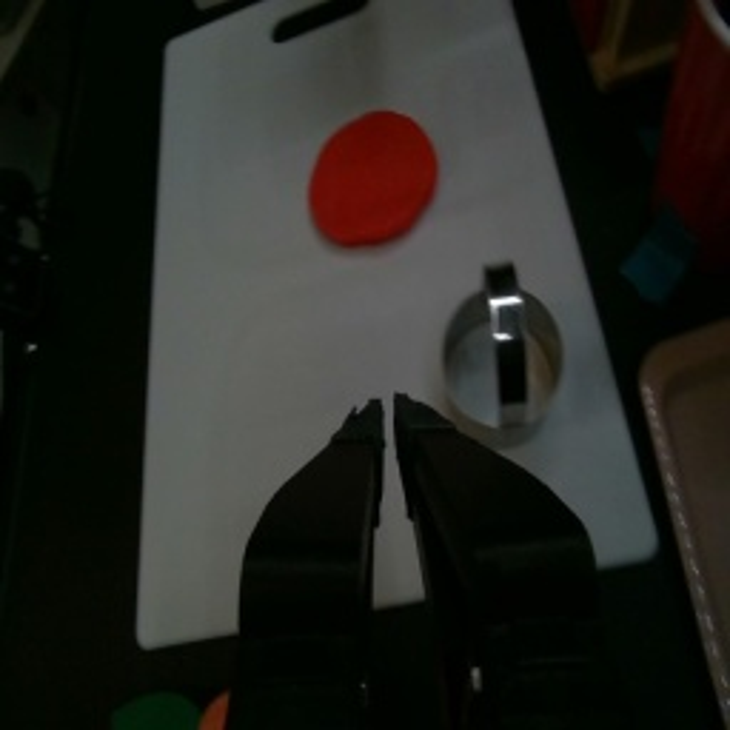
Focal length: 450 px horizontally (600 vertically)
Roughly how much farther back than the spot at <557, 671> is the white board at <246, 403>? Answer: roughly 0.219 meters
